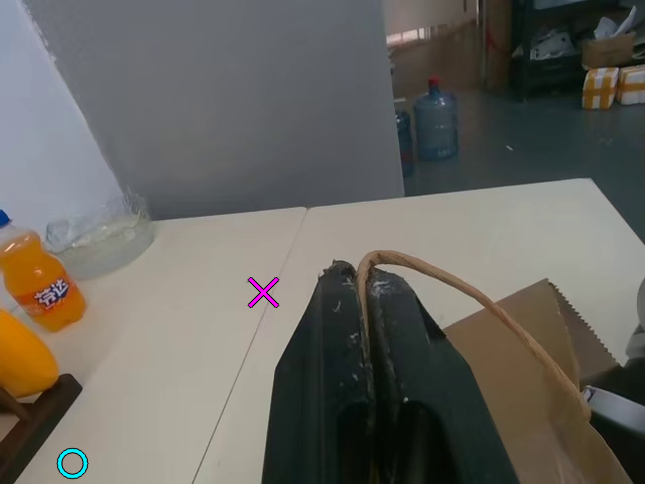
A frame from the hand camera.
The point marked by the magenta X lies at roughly 48.5 centimeters from the camera.
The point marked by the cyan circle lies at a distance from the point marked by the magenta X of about 24.1 centimeters.
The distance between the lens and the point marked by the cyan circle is 34.5 centimeters.
